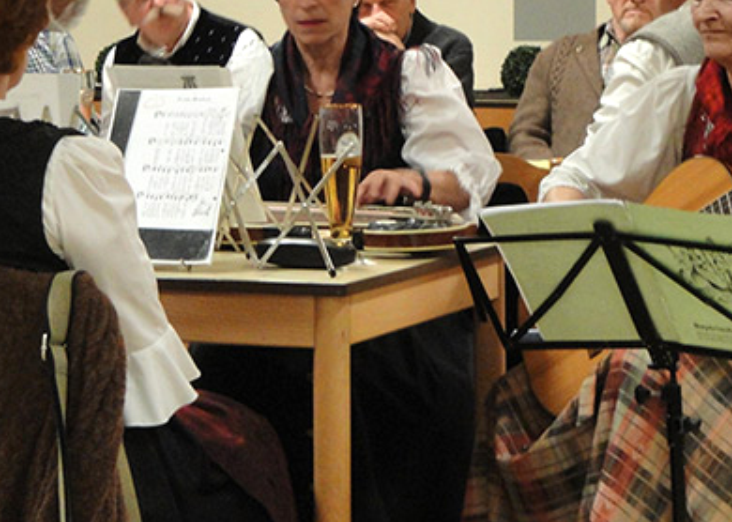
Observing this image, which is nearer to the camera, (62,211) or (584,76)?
(62,211)

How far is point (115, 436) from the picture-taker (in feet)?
6.36

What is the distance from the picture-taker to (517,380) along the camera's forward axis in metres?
2.91

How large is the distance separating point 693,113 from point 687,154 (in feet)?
0.25

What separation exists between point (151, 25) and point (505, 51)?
98.0 inches

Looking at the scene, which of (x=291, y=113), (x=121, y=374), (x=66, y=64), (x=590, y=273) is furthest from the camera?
(x=66, y=64)

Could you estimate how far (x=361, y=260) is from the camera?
2.64 meters

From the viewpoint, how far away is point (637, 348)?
8.19 ft

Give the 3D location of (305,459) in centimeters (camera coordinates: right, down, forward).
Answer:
(-11, 37, 311)

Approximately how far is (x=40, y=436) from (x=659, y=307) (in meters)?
0.87

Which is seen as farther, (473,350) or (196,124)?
(473,350)

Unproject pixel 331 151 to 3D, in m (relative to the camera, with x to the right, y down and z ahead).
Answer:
(-0.06, -0.18, 2.68)

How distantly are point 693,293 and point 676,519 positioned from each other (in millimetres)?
432

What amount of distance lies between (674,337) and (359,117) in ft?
2.17

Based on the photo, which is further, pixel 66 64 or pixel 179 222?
pixel 66 64

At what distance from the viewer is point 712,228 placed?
7.04 ft

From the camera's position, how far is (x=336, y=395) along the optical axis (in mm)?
2395

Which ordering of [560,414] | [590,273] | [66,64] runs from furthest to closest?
[66,64], [560,414], [590,273]

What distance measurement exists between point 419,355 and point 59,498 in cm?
140

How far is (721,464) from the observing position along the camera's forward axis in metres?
2.61

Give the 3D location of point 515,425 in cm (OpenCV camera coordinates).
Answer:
(26, 29, 288)

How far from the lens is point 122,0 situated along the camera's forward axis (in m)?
5.30

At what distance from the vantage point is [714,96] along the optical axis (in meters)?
2.91
